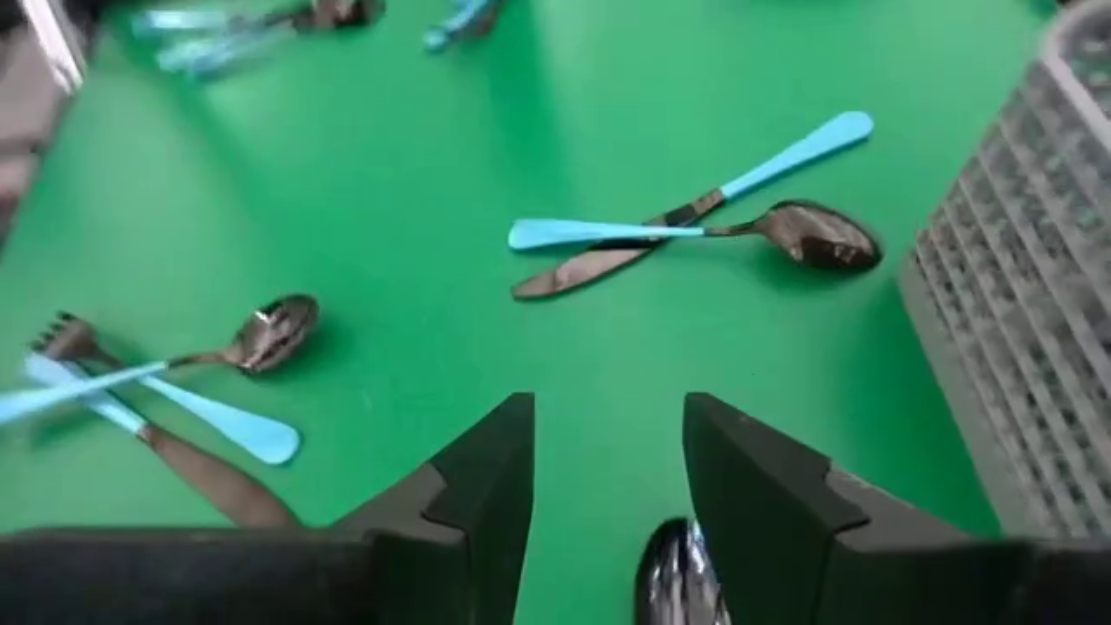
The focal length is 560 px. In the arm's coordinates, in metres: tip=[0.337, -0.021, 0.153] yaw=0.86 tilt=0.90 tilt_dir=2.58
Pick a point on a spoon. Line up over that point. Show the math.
Spoon: pixel (676, 573)
Going straight down, the gripper lands at: (646, 534)
Error right in the picture ≈ 0.011 m
Error up in the picture ≈ -0.017 m
Picture right, in the arm's axes = (cos(yaw), sin(yaw)) = (cos(0.86), sin(0.86)) = (0.652, 0.758)
Picture up, in the arm's axes = (-sin(yaw), cos(yaw)) = (-0.758, 0.652)
Move = error right × picture right + error up × picture up = 0.011 × (0.652, 0.758) + (-0.017) × (-0.758, 0.652) = (0.020, -0.003) m
Target = tip + move = (0.337, -0.021) + (0.020, -0.003) = (0.357, -0.024) m
Length of the move = √(0.020² + (-0.003)²) = 0.02022 m
Lined up before the move (within 0.02 m)? 0.02022 ≥ 0.02, so no
